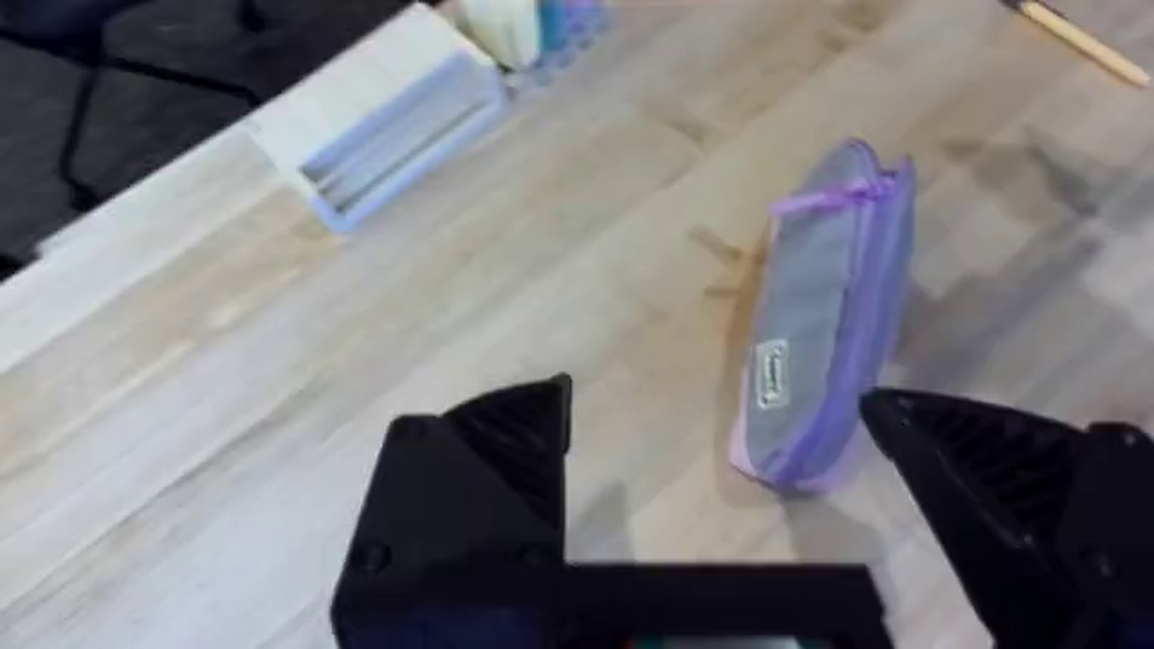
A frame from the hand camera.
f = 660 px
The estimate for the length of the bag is 8.4 inches.
